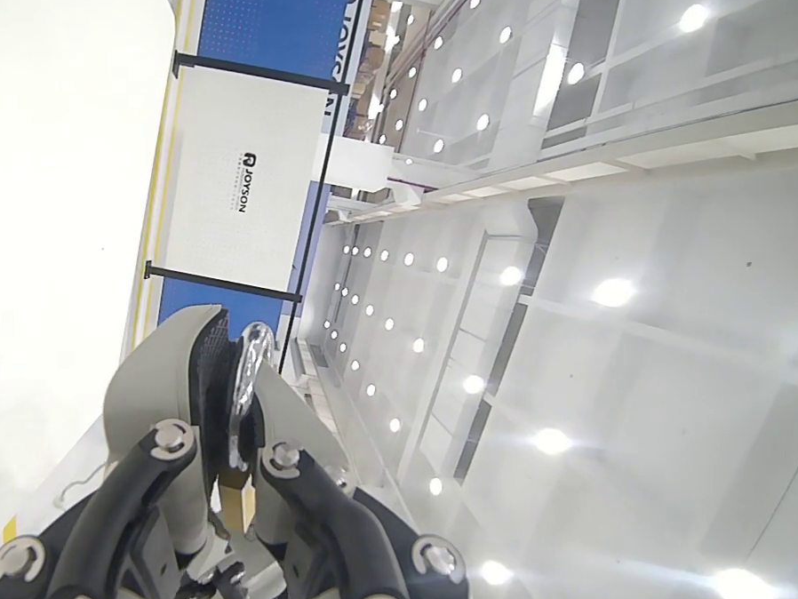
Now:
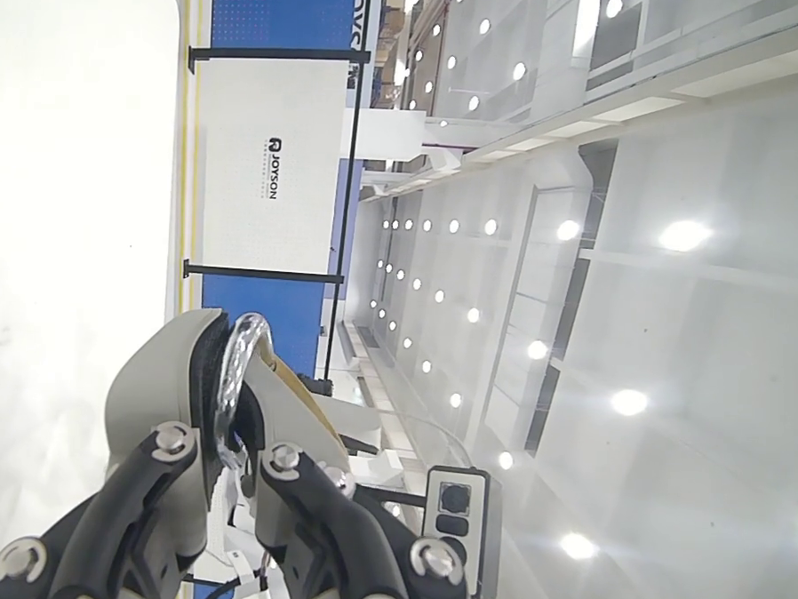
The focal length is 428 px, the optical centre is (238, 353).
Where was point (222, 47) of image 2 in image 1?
[208, 57]
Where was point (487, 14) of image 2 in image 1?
[460, 64]
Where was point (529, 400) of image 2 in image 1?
[461, 431]
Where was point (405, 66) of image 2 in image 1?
[380, 101]
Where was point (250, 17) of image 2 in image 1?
[239, 32]
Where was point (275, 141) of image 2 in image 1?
[250, 156]
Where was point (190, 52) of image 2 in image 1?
[176, 57]
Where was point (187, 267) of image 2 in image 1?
[149, 269]
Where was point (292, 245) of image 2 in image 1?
[256, 259]
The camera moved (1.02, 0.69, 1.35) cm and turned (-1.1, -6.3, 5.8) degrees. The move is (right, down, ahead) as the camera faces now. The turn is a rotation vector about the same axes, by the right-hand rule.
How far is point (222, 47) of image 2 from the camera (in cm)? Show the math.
Match in image 1: (208, 57)
Lens distortion: too large to triangulate
Estimated depth ~ 270.8 cm
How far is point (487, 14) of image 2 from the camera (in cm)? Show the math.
Match in image 1: (460, 64)
Lens distortion: too large to triangulate
Estimated depth ~ 856.1 cm
